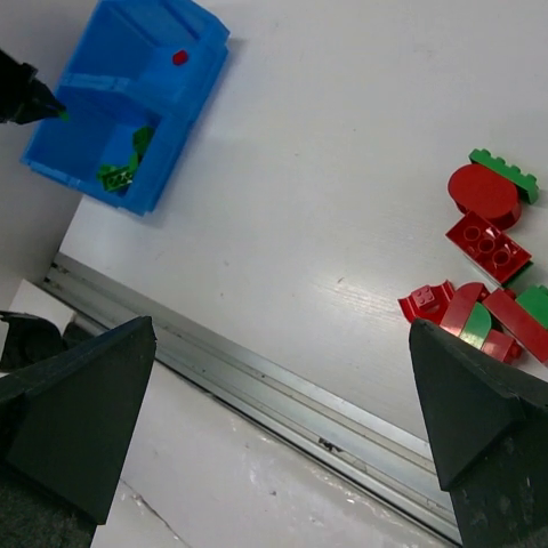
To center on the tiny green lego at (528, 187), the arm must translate right.
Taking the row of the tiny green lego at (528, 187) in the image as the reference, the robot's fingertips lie below it.
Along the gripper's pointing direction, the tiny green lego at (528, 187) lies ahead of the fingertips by 8.2 inches.
